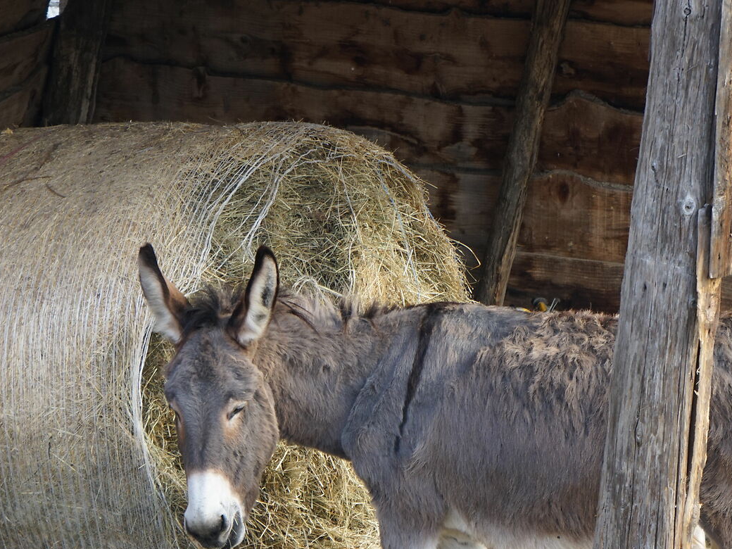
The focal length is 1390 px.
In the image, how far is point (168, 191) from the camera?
5.16 meters

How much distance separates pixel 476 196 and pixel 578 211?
1.79 feet

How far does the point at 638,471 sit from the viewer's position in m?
3.82

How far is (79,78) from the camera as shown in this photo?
764cm

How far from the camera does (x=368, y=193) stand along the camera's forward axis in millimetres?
5720

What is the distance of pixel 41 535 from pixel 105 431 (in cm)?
50

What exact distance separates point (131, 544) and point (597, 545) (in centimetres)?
174

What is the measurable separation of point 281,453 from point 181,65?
2.96 metres

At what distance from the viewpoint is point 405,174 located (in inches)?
234

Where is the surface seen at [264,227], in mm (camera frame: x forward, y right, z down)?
(5386, -384, -177)

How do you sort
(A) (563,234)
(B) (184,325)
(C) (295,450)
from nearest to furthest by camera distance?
1. (B) (184,325)
2. (C) (295,450)
3. (A) (563,234)

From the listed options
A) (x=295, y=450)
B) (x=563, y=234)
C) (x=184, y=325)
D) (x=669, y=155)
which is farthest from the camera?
(x=563, y=234)

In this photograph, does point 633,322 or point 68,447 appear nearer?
point 633,322

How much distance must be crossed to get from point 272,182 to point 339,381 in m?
0.88

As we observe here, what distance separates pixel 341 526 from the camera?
579cm

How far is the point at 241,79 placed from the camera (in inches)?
301

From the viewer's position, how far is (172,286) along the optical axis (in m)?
4.87

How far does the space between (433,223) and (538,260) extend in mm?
1323

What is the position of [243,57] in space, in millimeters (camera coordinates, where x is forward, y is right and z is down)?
(7638, -658, -1167)

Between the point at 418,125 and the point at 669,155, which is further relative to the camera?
the point at 418,125

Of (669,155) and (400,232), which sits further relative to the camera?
(400,232)

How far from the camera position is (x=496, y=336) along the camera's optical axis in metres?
4.73

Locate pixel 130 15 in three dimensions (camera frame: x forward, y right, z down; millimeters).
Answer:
(7804, -1283, -1415)
